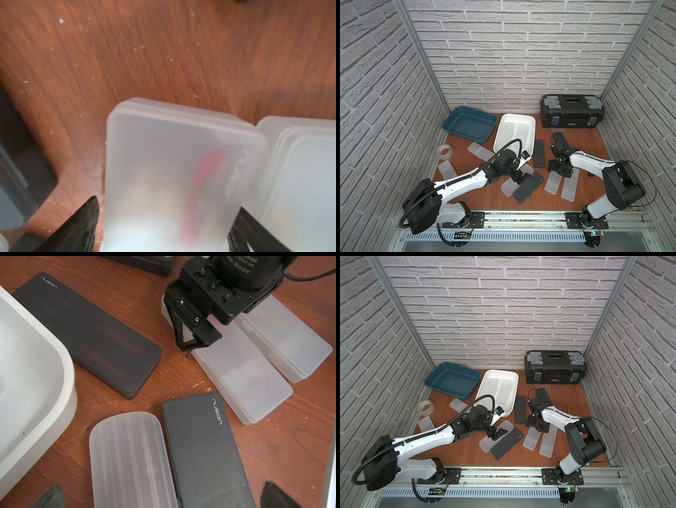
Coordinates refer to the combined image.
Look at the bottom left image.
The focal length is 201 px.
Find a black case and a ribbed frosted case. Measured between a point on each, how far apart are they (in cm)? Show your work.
Black case: pixel (210, 470), depth ≈ 19.6 cm
Ribbed frosted case: pixel (130, 480), depth ≈ 19.5 cm
Difference across the image ≈ 7.9 cm
Depth difference = 19.6 − 19.5 = 0.1 cm
Total distance = √(difference across the image² + depth difference²) = √(7.9² + 0.1²) = 7.9 cm
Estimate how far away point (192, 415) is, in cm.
21.6
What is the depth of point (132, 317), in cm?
28.8
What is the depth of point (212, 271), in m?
0.19
